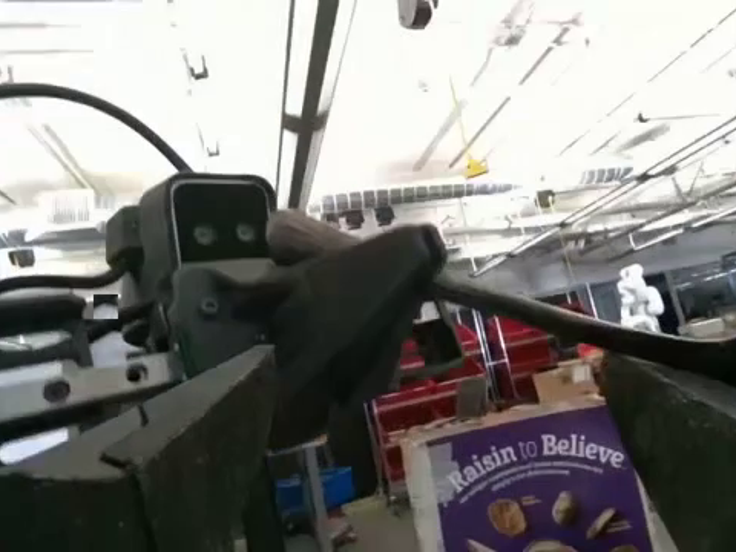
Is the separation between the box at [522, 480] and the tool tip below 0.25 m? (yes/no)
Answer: No
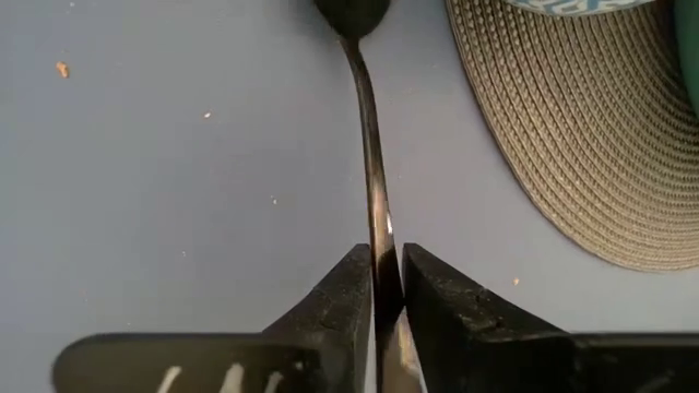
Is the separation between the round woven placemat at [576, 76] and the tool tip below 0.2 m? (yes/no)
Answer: Yes
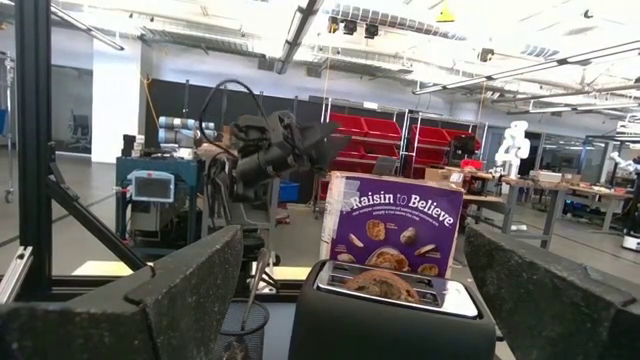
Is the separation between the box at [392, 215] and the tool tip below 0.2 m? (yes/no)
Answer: No
